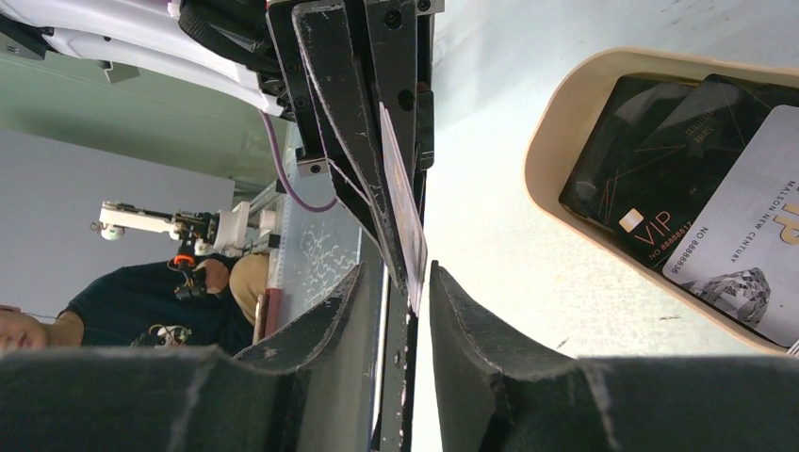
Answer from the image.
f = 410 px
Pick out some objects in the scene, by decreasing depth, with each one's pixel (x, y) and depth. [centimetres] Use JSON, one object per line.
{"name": "beige plastic tray", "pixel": [569, 118], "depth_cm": 26.2}
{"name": "black VIP card", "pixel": [635, 106], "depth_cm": 23.1}
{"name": "black VIP card", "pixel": [656, 195], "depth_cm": 20.7}

